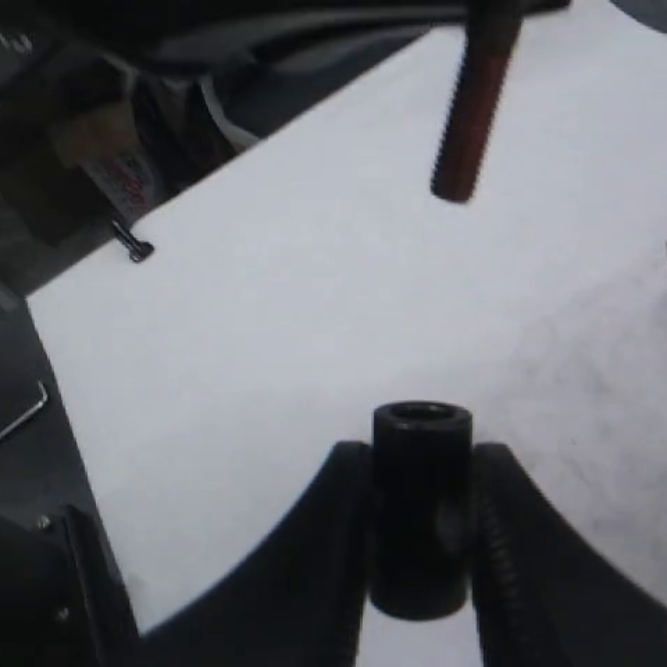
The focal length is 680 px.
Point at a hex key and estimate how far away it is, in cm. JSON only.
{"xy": [34, 409], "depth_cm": 55.9}
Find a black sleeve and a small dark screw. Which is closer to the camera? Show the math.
Black sleeve: pixel (421, 513), depth ≈ 10.7 cm
Small dark screw: pixel (129, 245), depth ≈ 65.2 cm
Compare the depths: 10.7 < 65.2
Closer: black sleeve
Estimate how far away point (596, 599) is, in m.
0.072
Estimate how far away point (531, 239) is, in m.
0.501
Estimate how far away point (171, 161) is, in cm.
182.6
